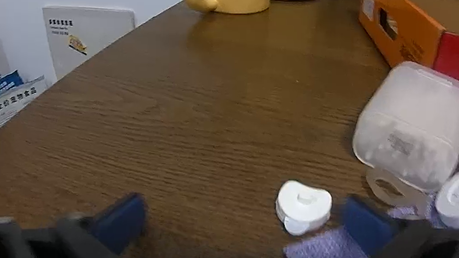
> If I push the small white heart-shaped case at (303, 202) from its right side, will it move away from the centre or toward the centre of the photo?
Toward the centre
> With sorted(objs, key=lambda o: o.x), would the frosted plastic jar appear after or before a detection at the image's centre column?
After
